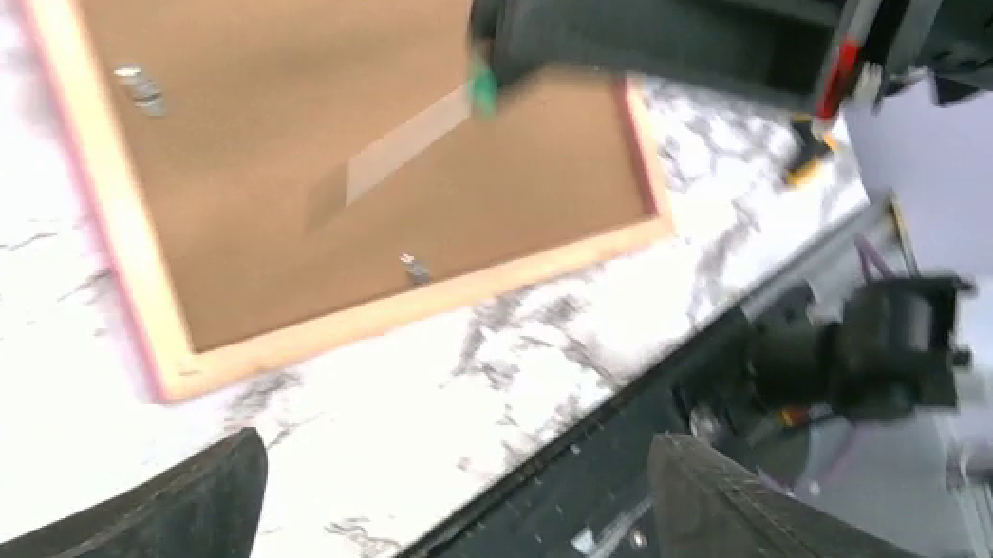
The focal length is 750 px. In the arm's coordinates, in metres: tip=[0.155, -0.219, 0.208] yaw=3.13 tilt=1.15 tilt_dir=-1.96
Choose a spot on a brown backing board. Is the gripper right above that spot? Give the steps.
Brown backing board: at (293, 23)
Going straight down, the gripper lands at: (176, 458)
Gap right in the image ≈ 0.036 m
Gap up in the image ≈ 0.197 m
Image right, in the arm's axes = (cos(yaw), sin(yaw)) = (cos(3.13), sin(3.13)) = (-1.000, 0.012)
Image up, in the arm's axes = (-sin(yaw), cos(yaw)) = (-0.012, -1.000)
Move = gap right * image right + gap up * image up = 0.036 * (-1.000, 0.012) + 0.197 * (-0.012, -1.000) = (-0.038, -0.197) m
Target = tip + move = (0.155, -0.219) + (-0.038, -0.197) = (0.117, -0.416) m
Distance to move = sqrt((-0.038)^2 + (-0.197)^2) = 0.201 m
Lined up (within 0.02 m)? 0.201 >= 0.02, so no
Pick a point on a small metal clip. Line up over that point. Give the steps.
Small metal clip: at (145, 95)
Going straight down, the gripper lands at: (176, 458)
Gap right in the image ≈ -0.025 m
Gap up in the image ≈ 0.143 m
Image right, in the arm's axes = (cos(yaw), sin(yaw)) = (cos(3.13), sin(3.13)) = (-1.000, 0.012)
Image up, in the arm's axes = (-sin(yaw), cos(yaw)) = (-0.012, -1.000)
Move = gap right * image right + gap up * image up = -0.025 * (-1.000, 0.012) + 0.143 * (-0.012, -1.000) = (0.023, -0.143) m
Target = tip + move = (0.155, -0.219) + (0.023, -0.143) = (0.178, -0.362) m
Distance to move = sqrt(0.023^2 + (-0.143)^2) = 0.145 m
Lined up already (within 0.02 m)? 0.145 >= 0.02, so no
